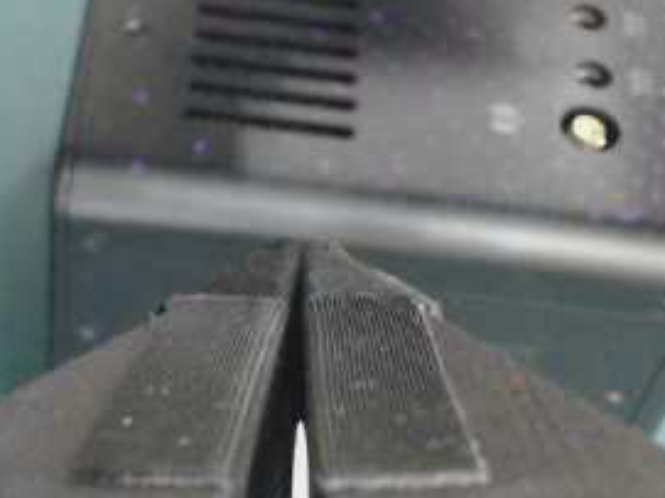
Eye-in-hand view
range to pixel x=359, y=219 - 10 in
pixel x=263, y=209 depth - 10 in
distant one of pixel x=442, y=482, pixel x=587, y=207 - pixel x=587, y=207
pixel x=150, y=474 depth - 3 in
